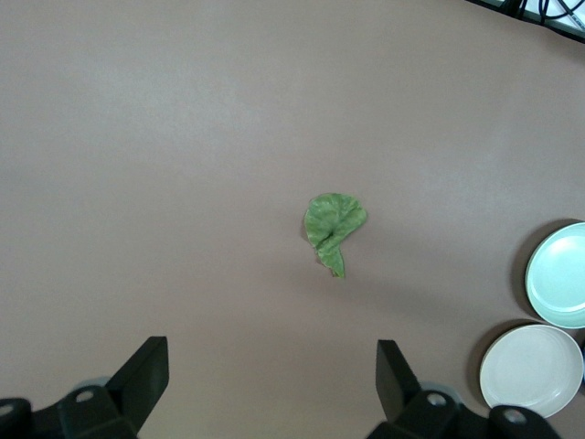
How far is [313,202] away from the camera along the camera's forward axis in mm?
608

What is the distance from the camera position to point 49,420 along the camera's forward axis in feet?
0.338

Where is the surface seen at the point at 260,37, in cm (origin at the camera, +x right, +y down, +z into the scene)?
(-5.5, -30.0, 56.7)

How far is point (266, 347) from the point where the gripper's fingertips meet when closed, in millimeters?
514

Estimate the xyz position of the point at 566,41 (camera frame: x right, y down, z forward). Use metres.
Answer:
(0.455, -0.305, 0.592)

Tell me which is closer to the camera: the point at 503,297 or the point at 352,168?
the point at 352,168

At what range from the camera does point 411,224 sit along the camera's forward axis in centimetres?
62.7

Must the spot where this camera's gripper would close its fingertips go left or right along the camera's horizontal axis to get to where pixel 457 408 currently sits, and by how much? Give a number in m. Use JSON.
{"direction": "right", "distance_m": 0.058}

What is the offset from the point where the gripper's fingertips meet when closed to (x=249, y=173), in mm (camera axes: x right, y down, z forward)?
(-68, -147, 435)

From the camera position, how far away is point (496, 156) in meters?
0.616

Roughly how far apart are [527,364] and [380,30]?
66.3 centimetres

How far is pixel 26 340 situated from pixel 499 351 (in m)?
0.863

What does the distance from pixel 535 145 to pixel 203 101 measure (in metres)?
0.576

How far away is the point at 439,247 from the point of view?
0.636 metres

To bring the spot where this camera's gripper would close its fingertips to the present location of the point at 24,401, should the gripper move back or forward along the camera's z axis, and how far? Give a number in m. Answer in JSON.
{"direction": "back", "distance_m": 0.060}

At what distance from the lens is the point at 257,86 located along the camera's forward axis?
578mm

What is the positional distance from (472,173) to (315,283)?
13.23 inches

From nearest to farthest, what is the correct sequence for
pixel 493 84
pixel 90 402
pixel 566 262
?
pixel 90 402, pixel 493 84, pixel 566 262

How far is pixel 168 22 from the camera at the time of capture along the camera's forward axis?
0.557 metres

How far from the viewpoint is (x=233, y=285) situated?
2.063 feet

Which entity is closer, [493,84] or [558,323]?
[493,84]

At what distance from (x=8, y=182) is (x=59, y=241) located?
0.408ft

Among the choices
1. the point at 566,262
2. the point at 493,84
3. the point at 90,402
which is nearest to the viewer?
the point at 90,402

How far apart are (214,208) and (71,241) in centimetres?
25.2

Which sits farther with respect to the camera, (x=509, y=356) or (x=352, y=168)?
(x=509, y=356)

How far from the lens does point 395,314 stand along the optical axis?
65.2cm

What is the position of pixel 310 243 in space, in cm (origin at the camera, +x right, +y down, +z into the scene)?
(2.6, 3.6, 62.4)
